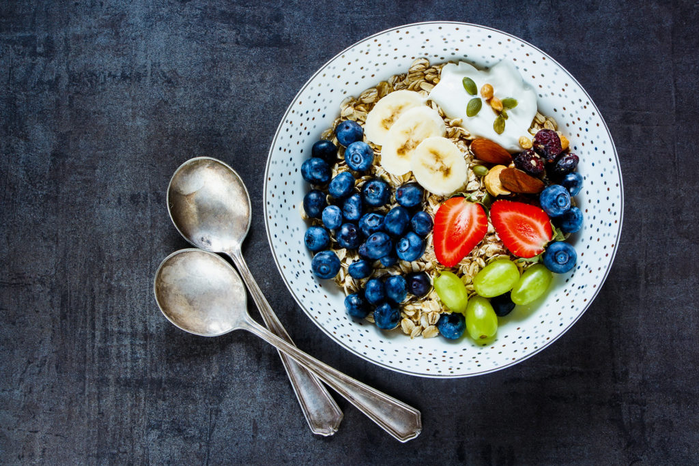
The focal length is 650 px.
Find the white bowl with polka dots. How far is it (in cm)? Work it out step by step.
Pixel: (552, 104)
Opposite edges: (297, 95), (588, 301)
Span in the image = sqrt((588 - 297)^2 + (301 - 95)^2) = 357 px
Physical span ≈ 20.9 cm
Depth = focal length * physical span / span in the image = 650 * 20.9 / 357 = 38.1 cm
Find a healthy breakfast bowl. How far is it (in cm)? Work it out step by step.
Pixel: (452, 187)
Opposite edges: (278, 128), (608, 271)
Span in the image = sqrt((608 - 278)^2 + (271 - 128)^2) = 360 px
Physical span ≈ 21.1 cm
Depth = focal length * physical span / span in the image = 650 * 21.1 / 360 = 38.1 cm
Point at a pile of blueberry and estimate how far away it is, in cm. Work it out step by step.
Pixel: (364, 225)
Opposite edges: (336, 128), (399, 320)
Span in the image = sqrt((399 - 336)^2 + (320 - 128)^2) = 202 px
Physical span ≈ 11.7 cm
Depth = focal length * physical span / span in the image = 650 * 11.7 / 202 = 37.6 cm
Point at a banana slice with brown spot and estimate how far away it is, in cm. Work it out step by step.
Pixel: (409, 138)
Opposite edges: (383, 168), (433, 110)
Span in the image = sqrt((433 - 383)^2 + (168 - 110)^2) = 77 px
Physical span ≈ 4.5 cm
Depth = focal length * physical span / span in the image = 650 * 4.5 / 77 = 38.0 cm
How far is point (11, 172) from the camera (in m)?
0.439
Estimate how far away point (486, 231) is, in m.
0.376
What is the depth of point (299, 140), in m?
0.389
